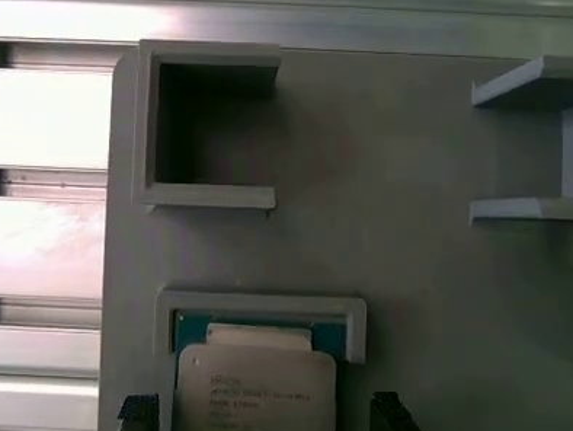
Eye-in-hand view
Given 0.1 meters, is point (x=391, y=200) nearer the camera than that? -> nope
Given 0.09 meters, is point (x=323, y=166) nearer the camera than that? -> nope
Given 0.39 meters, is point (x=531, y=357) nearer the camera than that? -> yep
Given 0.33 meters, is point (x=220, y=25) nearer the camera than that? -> yep
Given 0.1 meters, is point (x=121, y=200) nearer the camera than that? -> nope
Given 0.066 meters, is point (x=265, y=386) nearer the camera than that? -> nope
